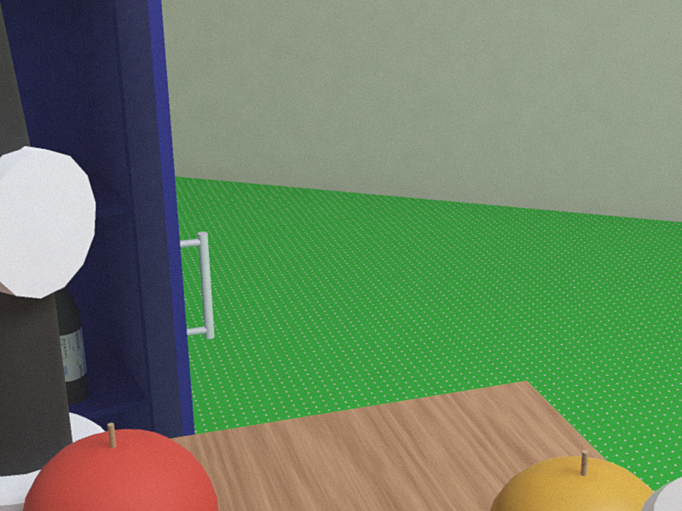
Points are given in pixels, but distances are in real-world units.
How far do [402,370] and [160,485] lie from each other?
198.6cm

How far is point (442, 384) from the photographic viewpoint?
91.57 inches

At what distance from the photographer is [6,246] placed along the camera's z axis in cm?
43.8

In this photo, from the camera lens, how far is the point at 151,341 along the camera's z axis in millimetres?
1511

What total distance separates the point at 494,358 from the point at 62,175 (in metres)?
2.05

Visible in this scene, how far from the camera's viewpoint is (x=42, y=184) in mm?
450

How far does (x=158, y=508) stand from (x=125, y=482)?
0.02 meters

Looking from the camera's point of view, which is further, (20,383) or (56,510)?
(20,383)

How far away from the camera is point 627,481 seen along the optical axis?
1.368 ft

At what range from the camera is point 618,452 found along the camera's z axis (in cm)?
205.1

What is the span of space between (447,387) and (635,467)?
0.46 metres

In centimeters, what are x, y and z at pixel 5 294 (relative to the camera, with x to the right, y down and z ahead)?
(-14.5, 1.7, 46.1)

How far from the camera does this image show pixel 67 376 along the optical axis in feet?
5.21

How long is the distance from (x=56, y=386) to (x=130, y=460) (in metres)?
0.08

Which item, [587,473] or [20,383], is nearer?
[587,473]

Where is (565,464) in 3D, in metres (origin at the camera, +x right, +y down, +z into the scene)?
(0.090, 0.084, 0.426)

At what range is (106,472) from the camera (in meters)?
0.42

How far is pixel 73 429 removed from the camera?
1.736 feet

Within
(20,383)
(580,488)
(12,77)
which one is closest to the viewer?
(580,488)

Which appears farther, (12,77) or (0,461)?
(0,461)

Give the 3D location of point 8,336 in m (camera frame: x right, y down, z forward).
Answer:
(-0.146, 0.036, 0.467)

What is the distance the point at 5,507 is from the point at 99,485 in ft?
0.28

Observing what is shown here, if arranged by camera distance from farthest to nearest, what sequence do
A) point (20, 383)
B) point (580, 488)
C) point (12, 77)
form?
1. point (20, 383)
2. point (12, 77)
3. point (580, 488)
